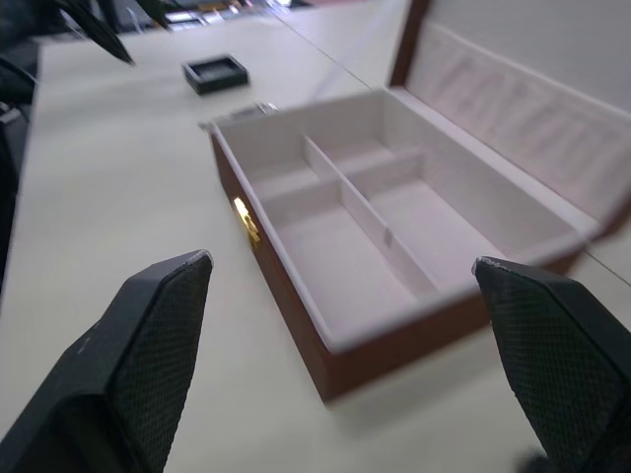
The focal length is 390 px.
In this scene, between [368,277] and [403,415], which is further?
[368,277]

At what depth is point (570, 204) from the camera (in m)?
0.24

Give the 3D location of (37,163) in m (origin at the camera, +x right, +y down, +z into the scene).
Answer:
(-0.272, -0.075, 0.374)

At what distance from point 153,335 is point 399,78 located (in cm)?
35.2

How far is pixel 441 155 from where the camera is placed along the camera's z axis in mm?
309

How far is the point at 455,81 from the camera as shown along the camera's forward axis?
12.26 inches

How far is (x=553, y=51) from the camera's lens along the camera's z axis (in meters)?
0.24

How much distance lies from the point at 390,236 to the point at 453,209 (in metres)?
0.08

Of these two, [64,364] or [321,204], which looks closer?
[64,364]

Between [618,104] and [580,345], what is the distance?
21.8cm

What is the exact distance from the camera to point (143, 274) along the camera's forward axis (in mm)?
77

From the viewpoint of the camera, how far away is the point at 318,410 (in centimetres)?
20.4

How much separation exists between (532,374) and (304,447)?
0.14 m

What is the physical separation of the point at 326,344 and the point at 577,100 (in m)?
0.21

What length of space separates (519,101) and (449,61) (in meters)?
0.08

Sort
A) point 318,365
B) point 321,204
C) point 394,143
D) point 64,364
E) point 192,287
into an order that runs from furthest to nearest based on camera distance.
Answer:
point 394,143 > point 321,204 > point 318,365 > point 192,287 > point 64,364

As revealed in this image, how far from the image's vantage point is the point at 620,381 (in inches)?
2.25

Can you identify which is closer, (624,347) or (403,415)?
(624,347)

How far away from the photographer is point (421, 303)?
0.18 m

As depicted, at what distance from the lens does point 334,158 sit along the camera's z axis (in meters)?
0.36

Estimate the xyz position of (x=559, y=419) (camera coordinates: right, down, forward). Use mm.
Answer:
(45, 33, 70)

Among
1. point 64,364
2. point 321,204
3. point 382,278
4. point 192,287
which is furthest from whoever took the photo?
point 321,204

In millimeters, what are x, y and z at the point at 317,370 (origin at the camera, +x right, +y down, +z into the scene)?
(2, 68, 198)
